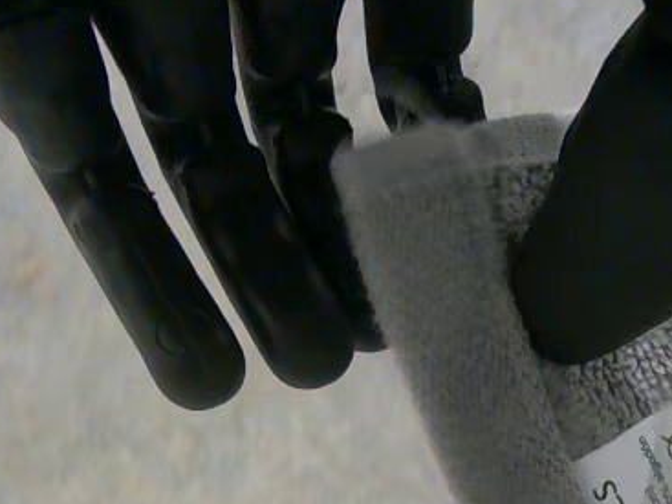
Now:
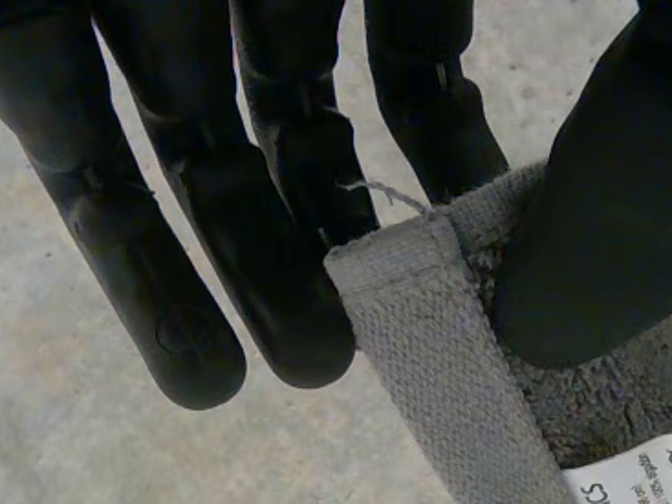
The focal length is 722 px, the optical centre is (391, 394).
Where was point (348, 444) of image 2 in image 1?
[192, 467]
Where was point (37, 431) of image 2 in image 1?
out of view
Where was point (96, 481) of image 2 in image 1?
out of view
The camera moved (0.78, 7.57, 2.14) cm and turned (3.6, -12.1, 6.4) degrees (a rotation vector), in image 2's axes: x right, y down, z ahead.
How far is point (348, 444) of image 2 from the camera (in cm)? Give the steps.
Match in image 1: (192, 467)
Lens distortion: small
Without the rotation = (192, 467) rotated by (-3.6, 12.1, -6.4) degrees = (359, 523)
Parallax in y = 523 - 444 = 79 px
Pixels from centre = 523 - 394 = 129 px
Depth = (focal length * move down - pixels from centre * move ahead) / parallax = (722 * 7.57 - 129 * 2.14) / 79 = (5465.54 - 276.06) / 79 = 5189.48 / 79 = 65.7 cm
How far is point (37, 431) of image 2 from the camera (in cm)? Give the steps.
Match in image 1: out of view, so can't triangulate
Estimated depth ~ 62.9 cm
